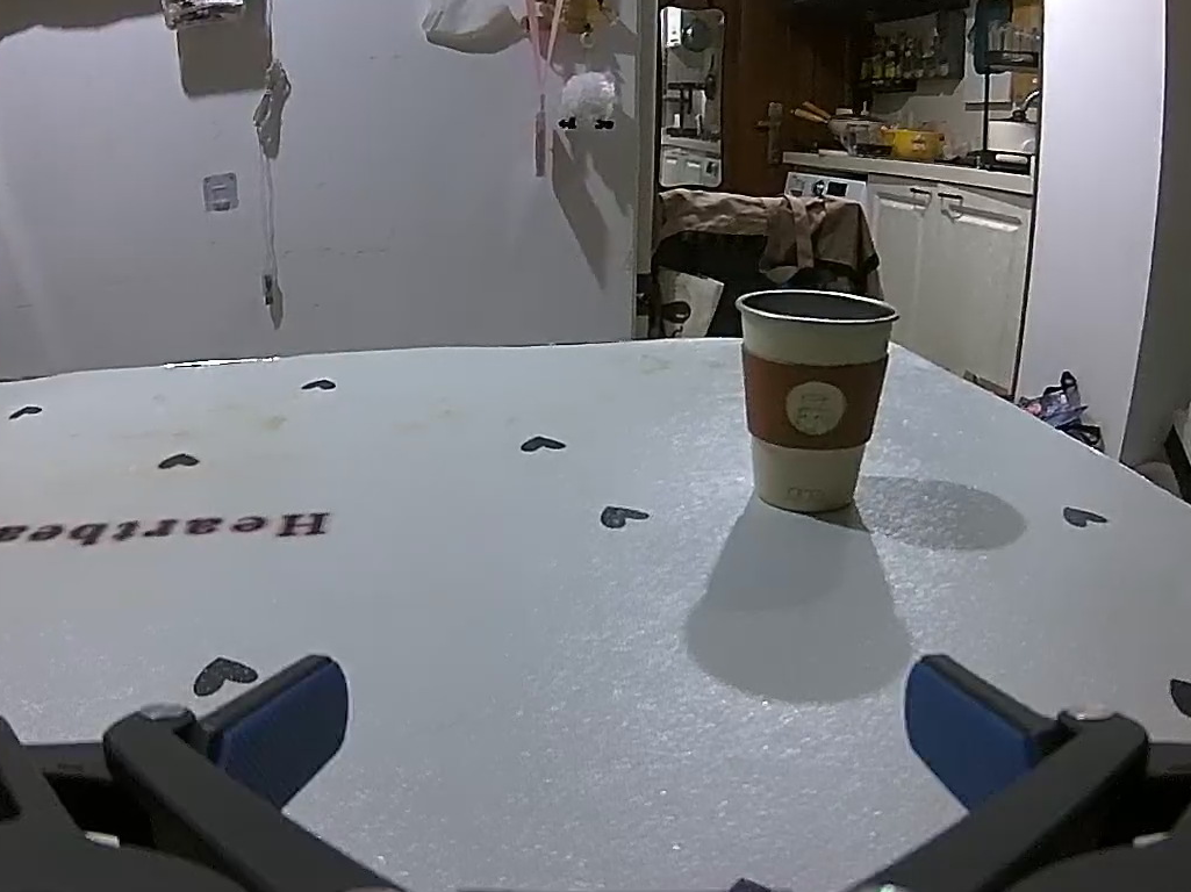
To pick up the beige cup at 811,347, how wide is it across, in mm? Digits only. 68
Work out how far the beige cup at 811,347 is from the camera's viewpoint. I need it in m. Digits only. 0.410
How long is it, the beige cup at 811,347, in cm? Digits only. 12.2
